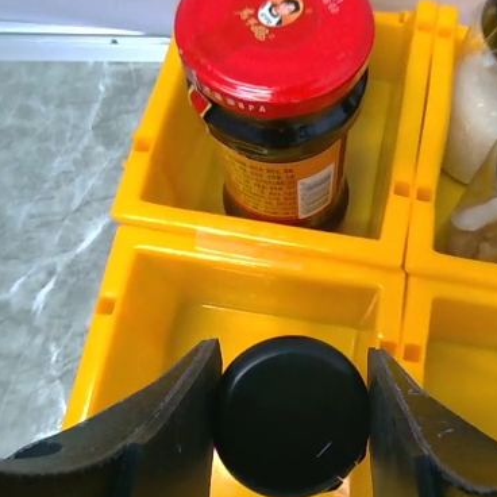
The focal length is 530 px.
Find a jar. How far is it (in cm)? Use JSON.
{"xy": [274, 41], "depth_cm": 16.8}
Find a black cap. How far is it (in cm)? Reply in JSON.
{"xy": [292, 423], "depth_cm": 12.8}
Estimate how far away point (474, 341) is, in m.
0.27
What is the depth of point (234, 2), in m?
0.17
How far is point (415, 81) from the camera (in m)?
0.24
